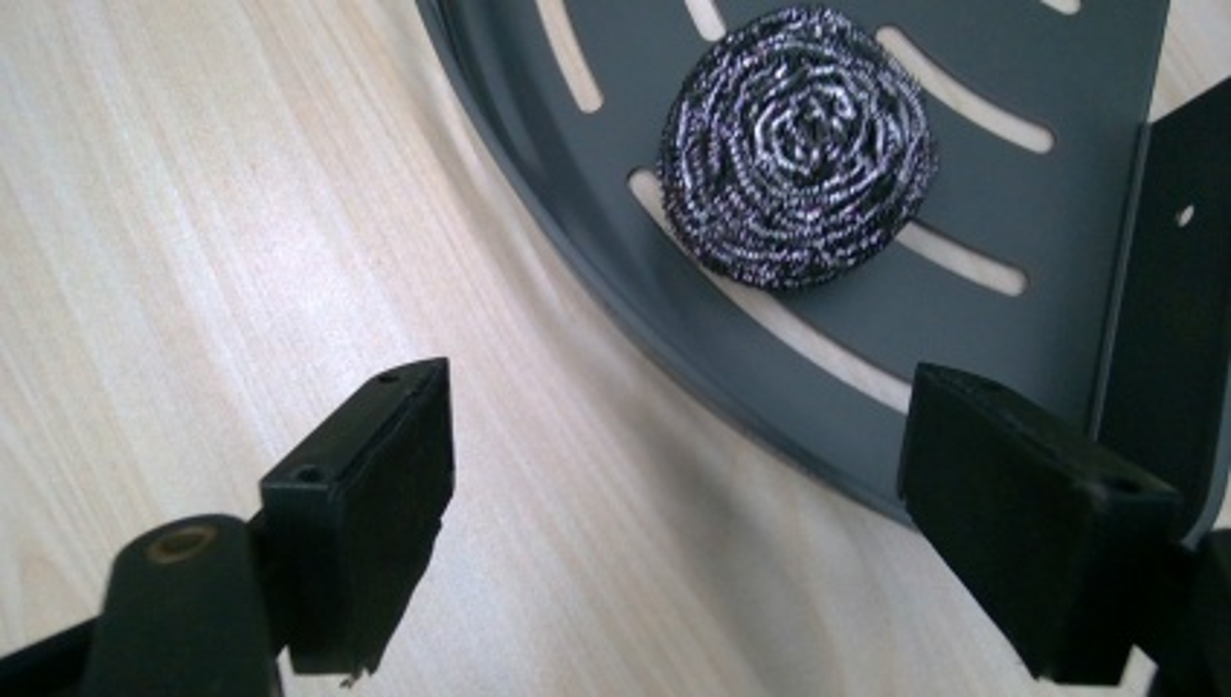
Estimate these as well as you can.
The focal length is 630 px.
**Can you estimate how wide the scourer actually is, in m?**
0.058

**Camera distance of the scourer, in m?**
0.132

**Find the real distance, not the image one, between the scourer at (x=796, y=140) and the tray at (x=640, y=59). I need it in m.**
0.065

